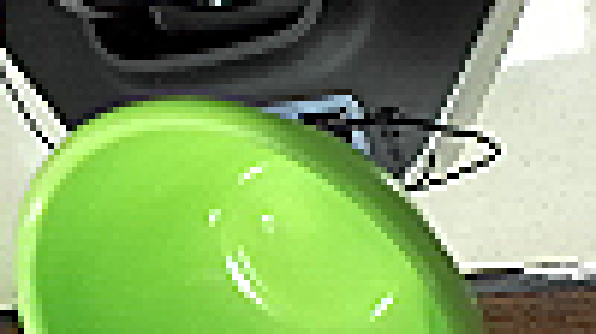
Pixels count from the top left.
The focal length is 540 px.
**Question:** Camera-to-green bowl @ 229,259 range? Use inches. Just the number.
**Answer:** 7.3

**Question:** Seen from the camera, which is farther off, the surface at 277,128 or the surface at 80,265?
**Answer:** surface at 80,265

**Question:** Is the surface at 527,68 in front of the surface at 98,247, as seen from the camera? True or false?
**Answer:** false

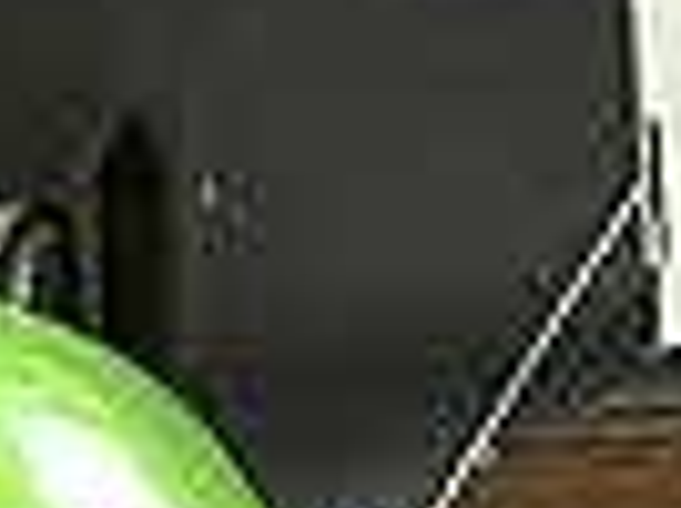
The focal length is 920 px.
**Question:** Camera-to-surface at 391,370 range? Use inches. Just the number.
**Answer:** 15.7

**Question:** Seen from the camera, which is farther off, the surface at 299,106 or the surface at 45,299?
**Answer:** surface at 299,106

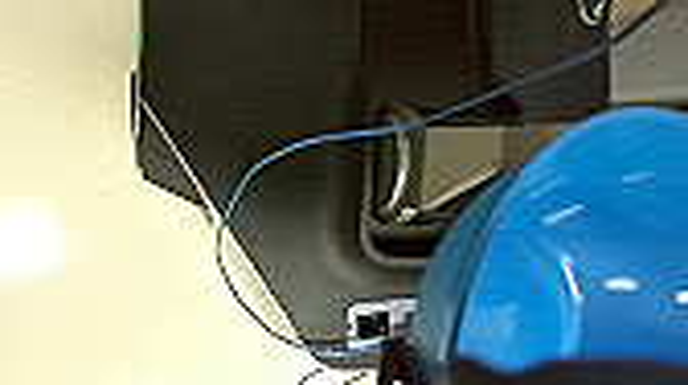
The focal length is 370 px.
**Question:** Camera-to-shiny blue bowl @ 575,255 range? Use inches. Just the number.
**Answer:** 7.2

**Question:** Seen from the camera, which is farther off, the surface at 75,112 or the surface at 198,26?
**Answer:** surface at 75,112

